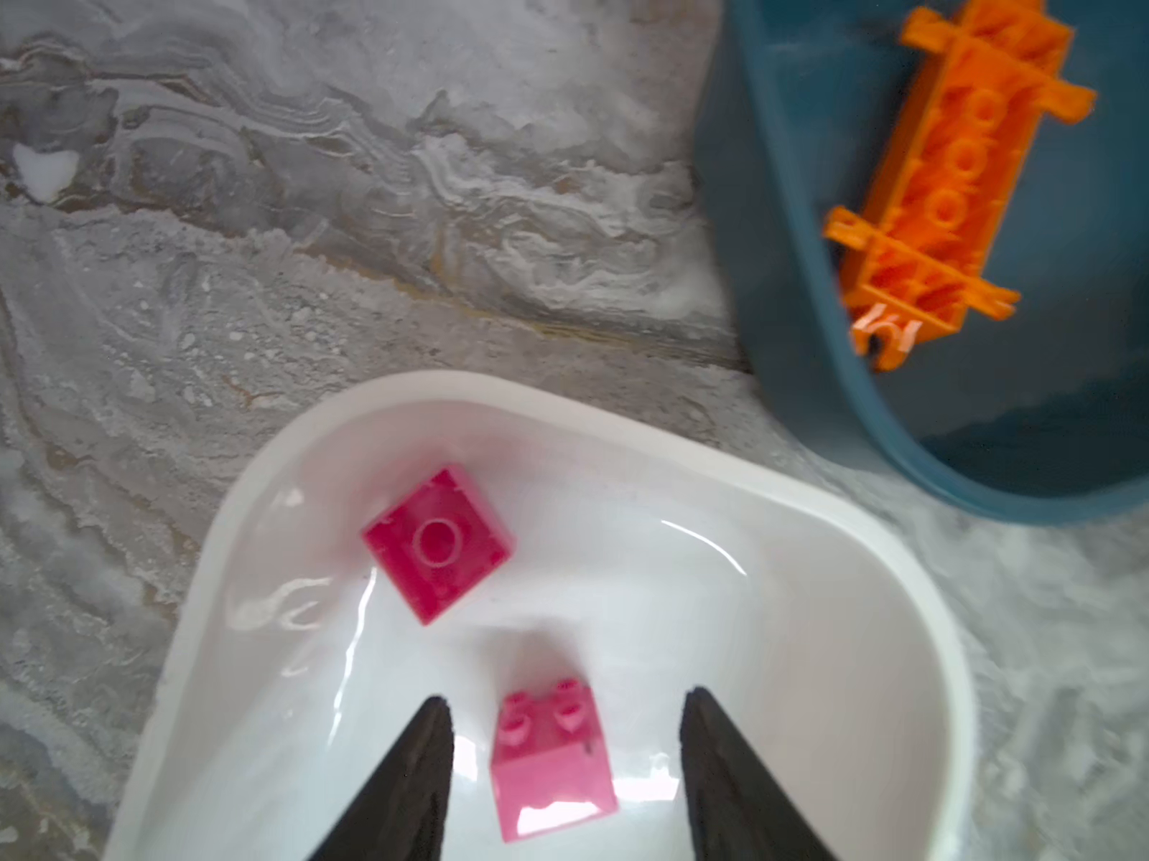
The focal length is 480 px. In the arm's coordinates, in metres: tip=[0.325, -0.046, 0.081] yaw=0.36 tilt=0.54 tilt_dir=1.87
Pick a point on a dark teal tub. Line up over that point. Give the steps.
Dark teal tub: pixel (1051, 417)
Spot straight below the gripper: (553, 625)
Error right in the picture ~ 0.165 m
Error up in the picture ~ 0.063 m
Picture right, in the arm's axes = (cos(yaw), sin(yaw)) = (cos(0.36), sin(0.36)) = (0.936, 0.352)
Picture up, in the arm's axes = (-sin(yaw), cos(yaw)) = (-0.352, 0.936)
Move = error right * picture right + error up * picture up = 0.165 * (0.936, 0.352) + 0.063 * (-0.352, 0.936) = (0.132, 0.117) m
New position = tip + move = (0.325, -0.046) + (0.132, 0.117) = (0.457, 0.071) m
Length of the move = sqrt(0.132**2 + 0.117**2) = 0.176 m
Already lined up (within 0.02 m)? 0.176 >= 0.02, so no
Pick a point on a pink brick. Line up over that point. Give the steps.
Pink brick: pixel (439, 539)
Spot straight below the gripper: (553, 625)
Error right in the picture ~ -0.034 m
Error up in the picture ~ 0.029 m
Picture right, in the arm's axes = (cos(yaw), sin(yaw)) = (cos(0.36), sin(0.36)) = (0.936, 0.352)
Picture up, in the arm's axes = (-sin(yaw), cos(yaw)) = (-0.352, 0.936)
Move = error right * picture right + error up * picture up = -0.034 * (0.936, 0.352) + 0.029 * (-0.352, 0.936) = (-0.042, 0.015) m
New position = tip + move = (0.325, -0.046) + (-0.042, 0.015) = (0.283, -0.031) m
Length of the move = sqrt((-0.042)**2 + 0.015**2) = 0.045 m
Already lined up (within 0.02 m)? 0.045 >= 0.02, so no
